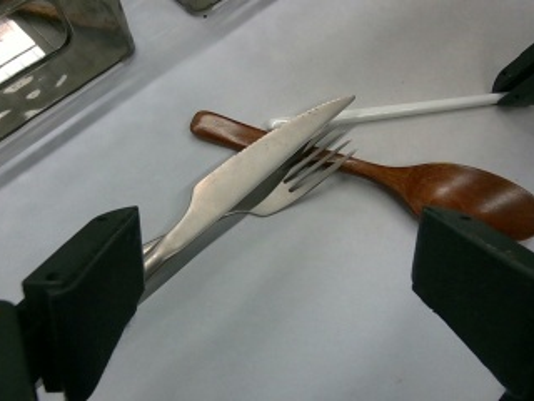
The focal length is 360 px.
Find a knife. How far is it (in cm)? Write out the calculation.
Position in the image: (236, 177)
Edges: (225, 161), (251, 192)
Span in pixels = √((251 - 225)² + (192 - 161)²) = 40 px
True span ≈ 2.0 cm
Depth = focal length · true span / span in pixels = 360 · 2.0 / 40 = 18.0 cm
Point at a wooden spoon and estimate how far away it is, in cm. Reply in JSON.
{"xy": [458, 187], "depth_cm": 18.0}
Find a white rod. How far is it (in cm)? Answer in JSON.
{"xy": [354, 116], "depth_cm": 21.1}
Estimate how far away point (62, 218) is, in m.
0.187
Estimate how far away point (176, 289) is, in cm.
17.5
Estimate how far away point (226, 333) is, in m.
0.168
